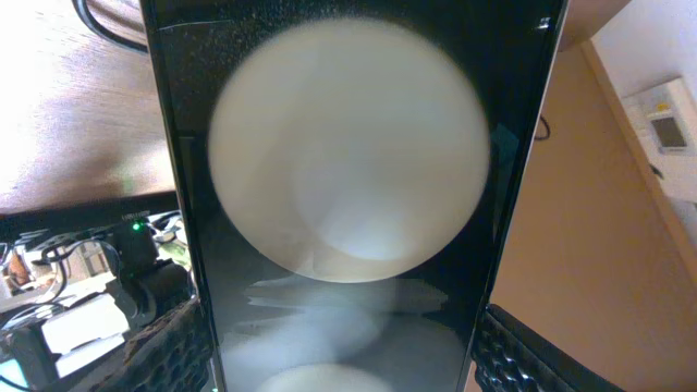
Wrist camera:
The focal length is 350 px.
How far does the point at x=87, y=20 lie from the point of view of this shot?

About 15.0 cm

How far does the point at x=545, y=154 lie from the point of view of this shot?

About 77.5 cm

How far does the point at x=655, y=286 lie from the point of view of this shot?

About 73.5 cm

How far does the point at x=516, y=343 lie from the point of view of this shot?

About 7.5 cm

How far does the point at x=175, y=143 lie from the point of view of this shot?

About 7.0 cm

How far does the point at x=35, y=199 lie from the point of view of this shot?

About 33.3 cm

